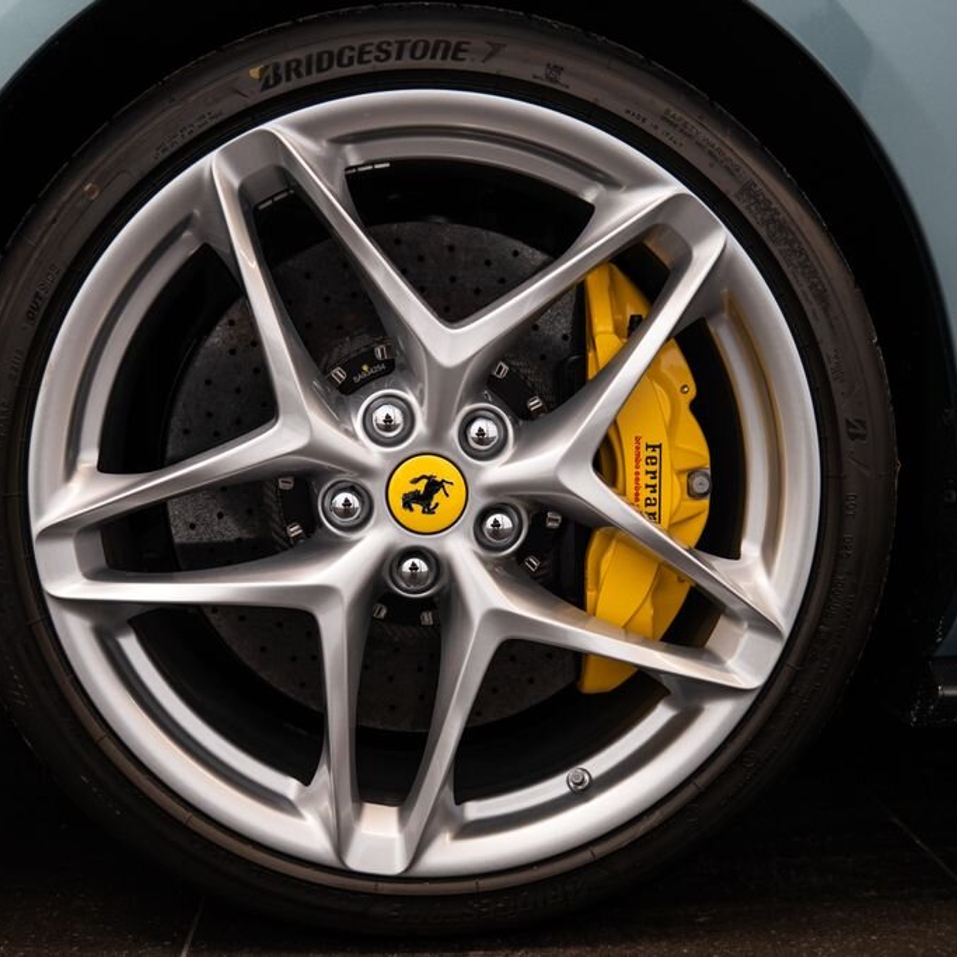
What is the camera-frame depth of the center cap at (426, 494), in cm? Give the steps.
Edges: (386, 494), (467, 494)
Actual size across the view ≈ 5.8 cm
Size in the image = 467 − 386 = 81 px
Focal length ≈ 1230 px
Depth = focal length × actual size ÷ size in the image = 1230 × 5.8 ÷ 81 = 88.1 cm
